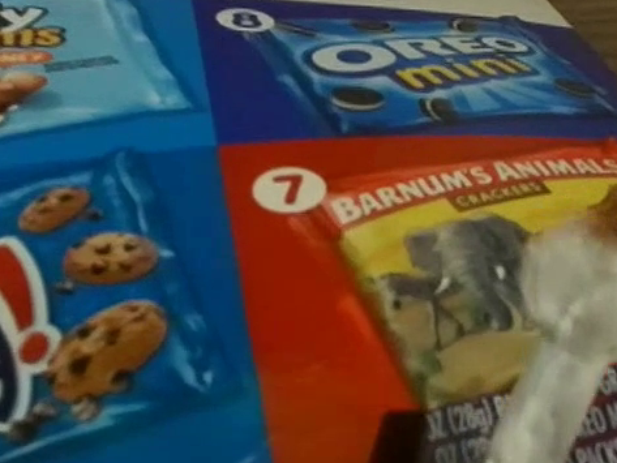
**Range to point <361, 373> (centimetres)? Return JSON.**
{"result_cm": 17}

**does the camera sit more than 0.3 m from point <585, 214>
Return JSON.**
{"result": false}

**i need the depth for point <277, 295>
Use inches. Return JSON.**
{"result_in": 7}

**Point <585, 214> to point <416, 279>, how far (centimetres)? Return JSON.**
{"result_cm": 5}

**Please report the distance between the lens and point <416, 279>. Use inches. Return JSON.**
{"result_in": 8}

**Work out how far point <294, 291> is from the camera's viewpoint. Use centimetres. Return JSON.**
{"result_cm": 19}

